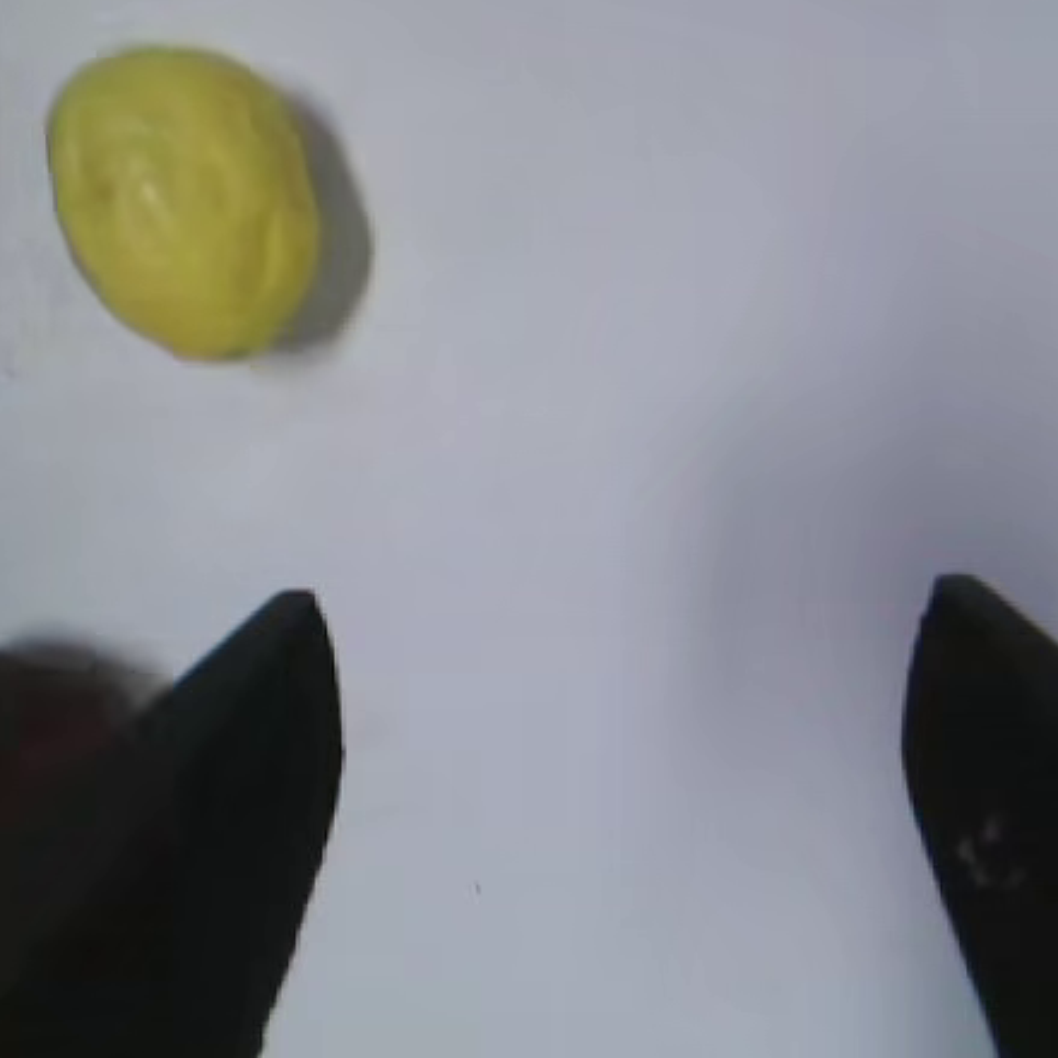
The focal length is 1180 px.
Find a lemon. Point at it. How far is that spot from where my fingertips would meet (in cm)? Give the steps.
Where the fingertips would meet: pixel (628, 684), depth ~ 12.1 cm
Lemon: pixel (183, 198), depth ~ 28.2 cm
Forward = object depth - fingertip depth = 28.2 - 12.1 = 16.1 cm
Right of the fingertips ~ -10.7 cm
Down from the fingertips ~ -8.2 cm
Distance = sqrt(forward**2 + right**2 + down**2) = sqrt(16.1**2 + (-10.7)**2 + (-8.2)**2) = 21.0 cm
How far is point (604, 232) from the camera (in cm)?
34.5
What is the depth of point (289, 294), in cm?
30.6
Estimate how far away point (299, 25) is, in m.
0.335
